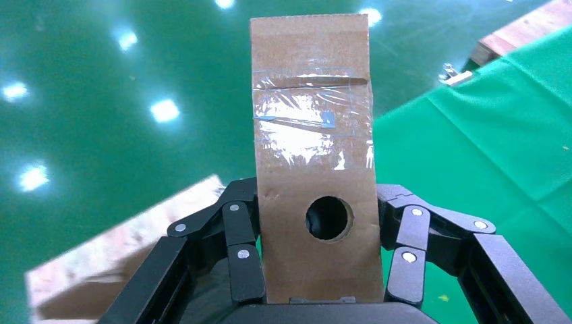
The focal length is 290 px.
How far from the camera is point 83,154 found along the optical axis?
55.7cm

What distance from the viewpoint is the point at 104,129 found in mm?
573

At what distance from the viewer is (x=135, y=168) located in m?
0.55

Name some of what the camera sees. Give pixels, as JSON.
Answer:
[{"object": "taped box", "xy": [312, 81]}]

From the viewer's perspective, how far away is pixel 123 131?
574 mm
